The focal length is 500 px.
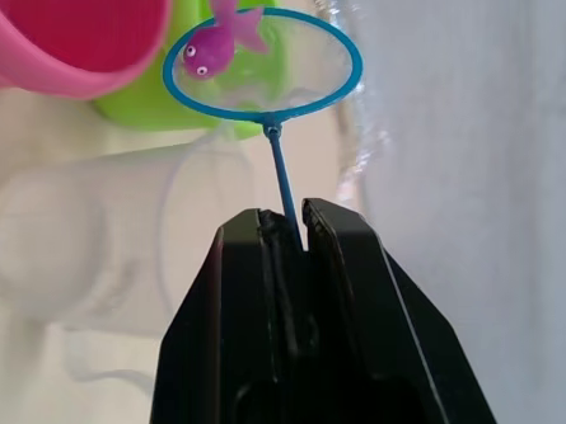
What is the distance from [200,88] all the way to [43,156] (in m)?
0.128

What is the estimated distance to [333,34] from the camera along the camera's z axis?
19.2 centimetres

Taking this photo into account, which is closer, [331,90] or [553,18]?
[331,90]

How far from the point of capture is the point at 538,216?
2.391ft

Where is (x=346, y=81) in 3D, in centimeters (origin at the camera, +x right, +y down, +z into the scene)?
(2.3, -4.8, 18.2)

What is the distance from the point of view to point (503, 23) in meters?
0.656

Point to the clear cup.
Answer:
[89, 241]

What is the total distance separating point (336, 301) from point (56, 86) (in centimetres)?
14.4

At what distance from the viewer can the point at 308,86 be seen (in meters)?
0.179

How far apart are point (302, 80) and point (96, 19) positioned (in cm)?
10.6

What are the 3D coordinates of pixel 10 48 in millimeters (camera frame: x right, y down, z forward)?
(-84, -51, 146)

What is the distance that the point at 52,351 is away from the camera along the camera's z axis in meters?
0.268

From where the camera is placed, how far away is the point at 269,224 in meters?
0.084

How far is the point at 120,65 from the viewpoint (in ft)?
0.628

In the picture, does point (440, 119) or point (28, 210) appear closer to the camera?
point (28, 210)

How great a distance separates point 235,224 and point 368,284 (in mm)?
26

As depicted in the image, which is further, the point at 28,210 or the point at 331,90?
the point at 28,210

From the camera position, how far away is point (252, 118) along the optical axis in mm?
174
